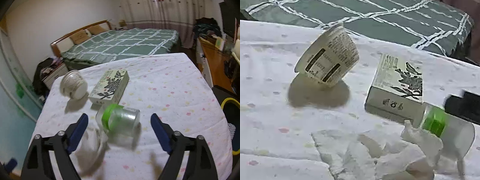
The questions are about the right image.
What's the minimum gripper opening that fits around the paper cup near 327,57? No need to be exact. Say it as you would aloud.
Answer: seven centimetres
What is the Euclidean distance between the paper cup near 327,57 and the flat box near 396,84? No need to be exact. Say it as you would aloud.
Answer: ten centimetres
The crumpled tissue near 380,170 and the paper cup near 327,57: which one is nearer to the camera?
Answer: the crumpled tissue
